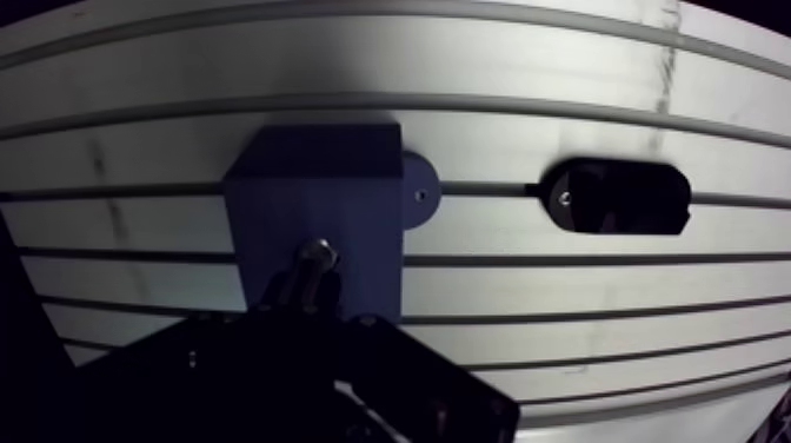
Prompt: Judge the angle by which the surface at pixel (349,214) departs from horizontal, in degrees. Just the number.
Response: 1

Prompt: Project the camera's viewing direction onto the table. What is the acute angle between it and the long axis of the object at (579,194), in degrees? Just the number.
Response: 88

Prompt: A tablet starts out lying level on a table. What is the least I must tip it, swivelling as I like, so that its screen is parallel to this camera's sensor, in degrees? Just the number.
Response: 30

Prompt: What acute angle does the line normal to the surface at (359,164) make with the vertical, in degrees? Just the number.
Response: 90

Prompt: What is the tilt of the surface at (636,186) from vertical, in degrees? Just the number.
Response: 42

